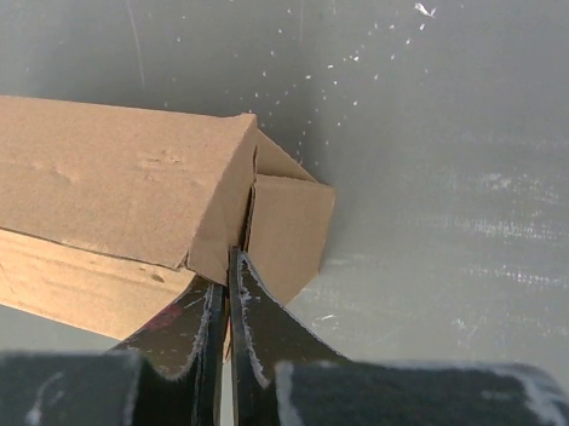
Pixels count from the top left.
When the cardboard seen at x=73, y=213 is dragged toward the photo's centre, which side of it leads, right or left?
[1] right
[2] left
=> [1] right
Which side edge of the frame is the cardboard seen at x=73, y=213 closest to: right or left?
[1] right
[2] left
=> [2] left
